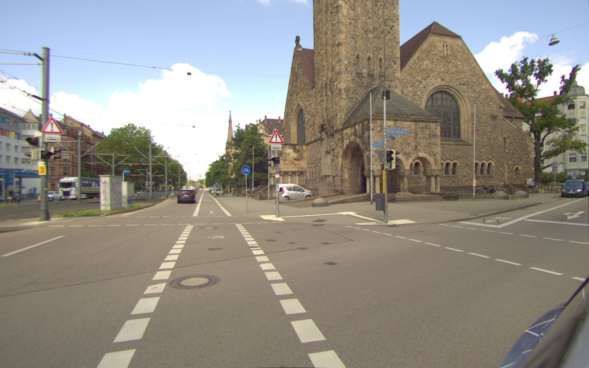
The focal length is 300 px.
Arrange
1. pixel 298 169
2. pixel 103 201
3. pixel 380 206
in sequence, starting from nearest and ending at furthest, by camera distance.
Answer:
pixel 380 206 → pixel 103 201 → pixel 298 169

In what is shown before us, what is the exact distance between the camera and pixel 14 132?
72.2 meters

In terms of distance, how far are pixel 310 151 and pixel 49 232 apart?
3027 centimetres

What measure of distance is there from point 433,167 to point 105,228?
24.3 meters

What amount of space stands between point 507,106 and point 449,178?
1921cm

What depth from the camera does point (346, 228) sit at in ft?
39.3

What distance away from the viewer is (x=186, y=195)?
31315 millimetres

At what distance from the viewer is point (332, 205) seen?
2186 cm

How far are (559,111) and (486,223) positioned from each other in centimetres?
5744

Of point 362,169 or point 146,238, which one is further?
point 362,169

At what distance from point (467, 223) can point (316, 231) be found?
6.74 m

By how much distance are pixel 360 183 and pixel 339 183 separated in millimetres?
2083

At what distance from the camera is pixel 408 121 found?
83.7ft

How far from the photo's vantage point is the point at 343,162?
29.7m

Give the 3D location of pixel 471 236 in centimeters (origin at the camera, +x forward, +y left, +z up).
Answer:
(926, -552, -165)

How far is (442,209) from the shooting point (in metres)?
17.2

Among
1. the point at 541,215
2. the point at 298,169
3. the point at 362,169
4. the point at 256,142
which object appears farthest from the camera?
the point at 256,142

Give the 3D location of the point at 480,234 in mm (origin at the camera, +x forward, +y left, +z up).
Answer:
(9623, -5996, -1643)

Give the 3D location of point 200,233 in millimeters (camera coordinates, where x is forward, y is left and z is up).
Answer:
(10416, 3077, -1733)

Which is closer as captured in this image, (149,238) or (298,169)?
(149,238)

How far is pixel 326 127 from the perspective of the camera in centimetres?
3204

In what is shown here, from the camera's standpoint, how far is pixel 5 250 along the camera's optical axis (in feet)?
24.7

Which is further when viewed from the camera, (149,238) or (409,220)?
(409,220)
